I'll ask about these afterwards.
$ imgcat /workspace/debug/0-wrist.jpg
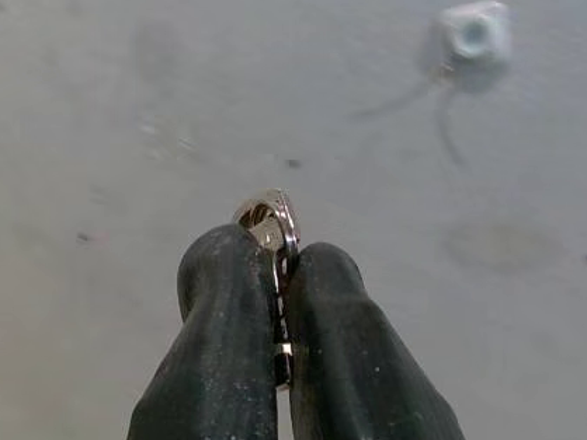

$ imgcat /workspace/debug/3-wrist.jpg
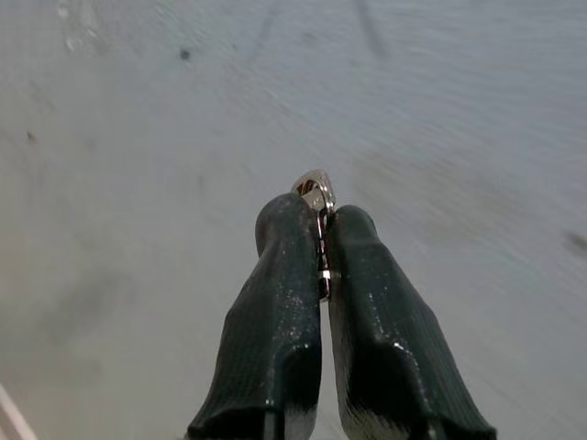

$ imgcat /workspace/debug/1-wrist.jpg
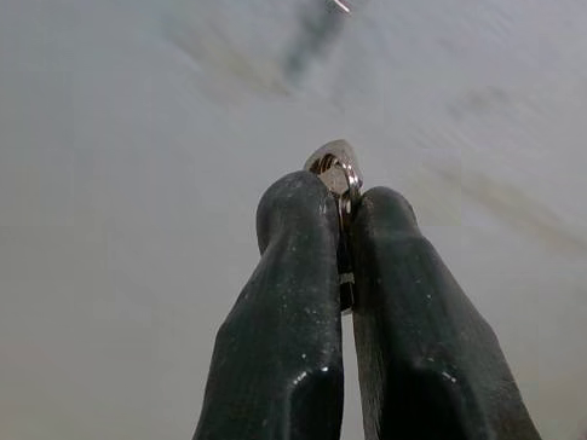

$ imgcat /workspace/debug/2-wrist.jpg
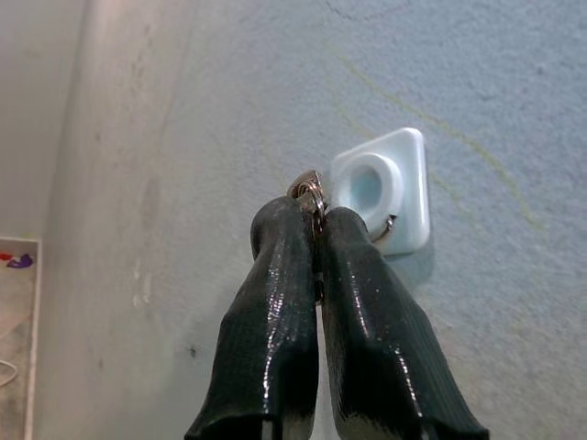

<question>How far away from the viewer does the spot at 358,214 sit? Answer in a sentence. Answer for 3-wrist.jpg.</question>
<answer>From the look of it, the spot at 358,214 is 3.7 inches from the camera.</answer>
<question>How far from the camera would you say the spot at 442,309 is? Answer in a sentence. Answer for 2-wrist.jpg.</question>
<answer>Measured from the camera, the spot at 442,309 is 4.2 inches away.</answer>
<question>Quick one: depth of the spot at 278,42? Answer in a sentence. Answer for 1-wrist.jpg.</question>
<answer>Seen from the camera, the spot at 278,42 lies at a depth of 16.6 inches.</answer>
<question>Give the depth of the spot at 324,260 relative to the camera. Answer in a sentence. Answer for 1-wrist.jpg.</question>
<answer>The camera sees the spot at 324,260 at a depth of 2.9 inches.</answer>
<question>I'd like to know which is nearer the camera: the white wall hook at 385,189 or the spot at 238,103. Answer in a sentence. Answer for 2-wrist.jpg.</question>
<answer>The white wall hook at 385,189 and the spot at 238,103 differ in depth, and the closer of them is the white wall hook at 385,189.</answer>
